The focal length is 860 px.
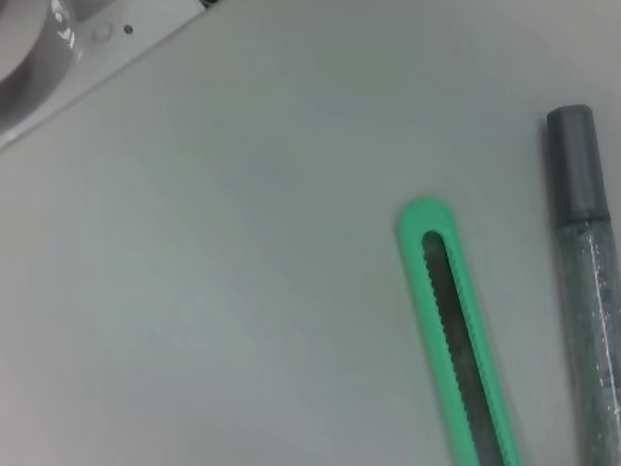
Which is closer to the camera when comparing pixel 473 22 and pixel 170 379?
pixel 170 379

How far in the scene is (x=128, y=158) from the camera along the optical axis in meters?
0.223

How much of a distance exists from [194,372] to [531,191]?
0.103 metres

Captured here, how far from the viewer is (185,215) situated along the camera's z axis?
222 millimetres

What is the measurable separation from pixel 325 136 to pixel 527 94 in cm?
5.9

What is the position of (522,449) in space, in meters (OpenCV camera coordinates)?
(0.054, 0.055, 0.220)

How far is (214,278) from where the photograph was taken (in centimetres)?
21.9

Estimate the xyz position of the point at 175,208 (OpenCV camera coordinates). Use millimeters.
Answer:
(-35, -6, 222)

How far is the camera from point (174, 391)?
0.695 feet

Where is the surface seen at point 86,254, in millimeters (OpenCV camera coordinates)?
(-56, 5, 217)

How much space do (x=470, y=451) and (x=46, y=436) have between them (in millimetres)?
102

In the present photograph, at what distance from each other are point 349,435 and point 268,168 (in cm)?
7.2

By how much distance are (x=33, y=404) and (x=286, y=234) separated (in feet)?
0.242

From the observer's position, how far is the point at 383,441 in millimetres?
216

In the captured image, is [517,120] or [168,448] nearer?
[168,448]

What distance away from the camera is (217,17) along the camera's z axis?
235 millimetres

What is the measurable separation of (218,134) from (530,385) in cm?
10.5

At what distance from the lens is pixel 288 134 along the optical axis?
0.230 m

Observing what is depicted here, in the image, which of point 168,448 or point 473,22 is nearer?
point 168,448

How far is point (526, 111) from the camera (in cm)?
24.1

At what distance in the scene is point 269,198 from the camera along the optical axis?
0.226m
